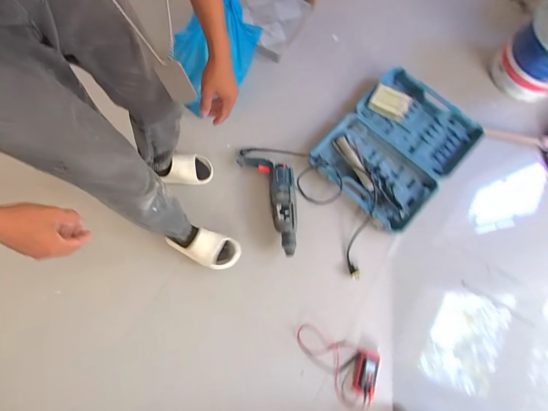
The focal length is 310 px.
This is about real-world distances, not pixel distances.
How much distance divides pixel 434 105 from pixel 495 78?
0.48 meters

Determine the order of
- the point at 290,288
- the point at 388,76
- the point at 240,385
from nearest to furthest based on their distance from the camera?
the point at 240,385 → the point at 290,288 → the point at 388,76

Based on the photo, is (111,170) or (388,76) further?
(388,76)

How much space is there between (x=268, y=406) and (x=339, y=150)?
886 millimetres

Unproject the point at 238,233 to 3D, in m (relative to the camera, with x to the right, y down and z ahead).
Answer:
(-0.130, 0.102, 1.144)

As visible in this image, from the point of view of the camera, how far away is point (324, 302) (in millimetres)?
1036

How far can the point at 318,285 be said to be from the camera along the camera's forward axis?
3.481 feet

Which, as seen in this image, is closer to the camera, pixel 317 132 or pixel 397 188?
pixel 397 188

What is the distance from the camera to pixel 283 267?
1.10m

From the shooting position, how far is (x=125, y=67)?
1.881ft

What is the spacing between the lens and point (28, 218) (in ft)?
1.32

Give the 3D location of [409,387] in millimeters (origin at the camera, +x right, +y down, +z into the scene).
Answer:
(643, 862, 1495)

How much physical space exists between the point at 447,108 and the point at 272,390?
1184 millimetres

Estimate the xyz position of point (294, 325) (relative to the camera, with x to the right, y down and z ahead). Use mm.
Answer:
(67, 391, 1015)

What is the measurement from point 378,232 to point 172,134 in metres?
0.75

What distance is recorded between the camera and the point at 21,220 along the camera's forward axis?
0.40m

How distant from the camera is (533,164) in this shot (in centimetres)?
130.2

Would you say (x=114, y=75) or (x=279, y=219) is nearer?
(x=114, y=75)

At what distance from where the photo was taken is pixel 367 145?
47.94 inches

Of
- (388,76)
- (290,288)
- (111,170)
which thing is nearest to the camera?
(111,170)

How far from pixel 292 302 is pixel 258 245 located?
0.23 meters

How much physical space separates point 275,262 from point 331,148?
1.588 ft

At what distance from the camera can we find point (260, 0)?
1344 mm
